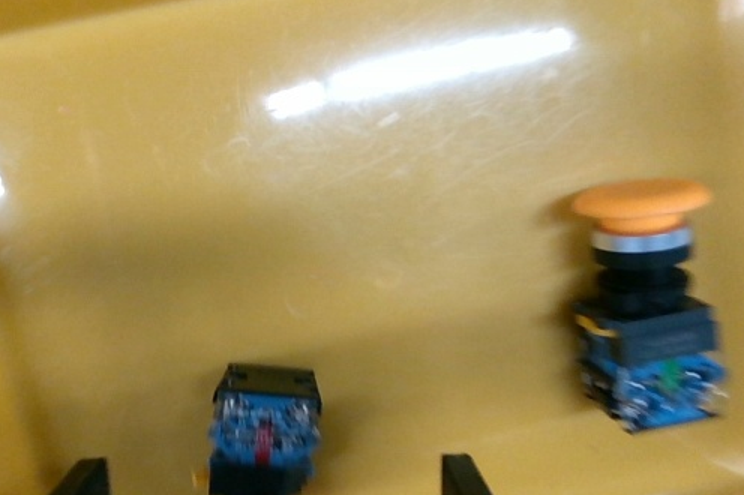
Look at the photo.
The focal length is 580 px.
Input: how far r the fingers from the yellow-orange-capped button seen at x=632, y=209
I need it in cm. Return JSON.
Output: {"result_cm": 13.4}
